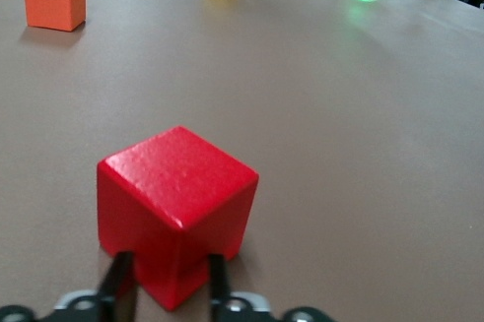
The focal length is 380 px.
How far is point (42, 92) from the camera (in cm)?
29.1
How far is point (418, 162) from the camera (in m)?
0.280
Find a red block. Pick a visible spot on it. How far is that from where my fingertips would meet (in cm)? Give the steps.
Where the fingertips would meet: pixel (170, 275), depth ≈ 16.4 cm
Red block: pixel (174, 196), depth ≈ 13.7 cm
Forward = object depth - fingertip depth = 13.7 - 16.4 = -2.7 cm
Right of the fingertips ≈ 0.3 cm
Down from the fingertips ≈ -3.9 cm
Distance = √(forward² + right² + down²) = √((-2.7)² + 0.3² + (-3.9)²) = 4.8 cm
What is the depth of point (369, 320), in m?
0.162
